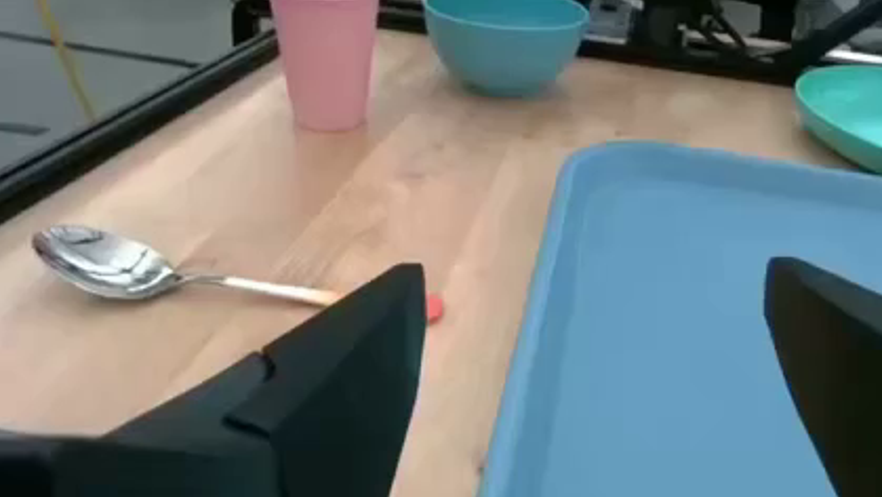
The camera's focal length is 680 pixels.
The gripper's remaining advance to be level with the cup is 391 millimeters.
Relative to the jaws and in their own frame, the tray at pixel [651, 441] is 43 millimeters to the right, 158 millimeters down and 139 millimeters forward.
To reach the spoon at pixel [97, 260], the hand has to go left.
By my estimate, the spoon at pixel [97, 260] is 337 millimeters from the camera.
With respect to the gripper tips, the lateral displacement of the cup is 155 millimeters to the left.
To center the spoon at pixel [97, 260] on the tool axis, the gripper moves 225 millimeters to the left and 105 millimeters down.
